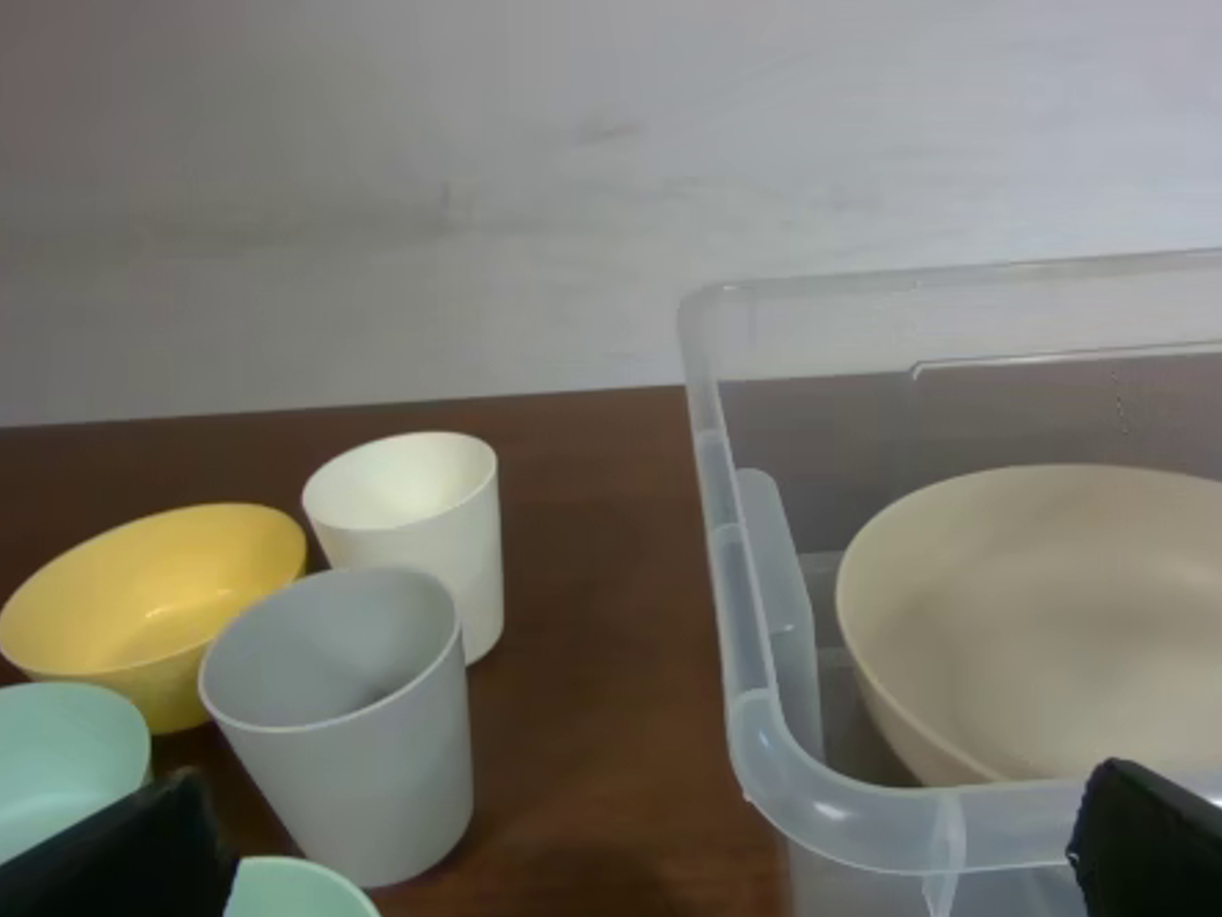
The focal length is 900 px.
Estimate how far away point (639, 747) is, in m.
0.334
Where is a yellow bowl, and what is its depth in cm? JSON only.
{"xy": [111, 620], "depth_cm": 39.7}
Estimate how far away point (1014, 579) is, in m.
0.354
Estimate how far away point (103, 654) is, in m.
0.388
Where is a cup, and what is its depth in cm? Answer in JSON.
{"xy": [403, 497], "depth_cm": 37.8}
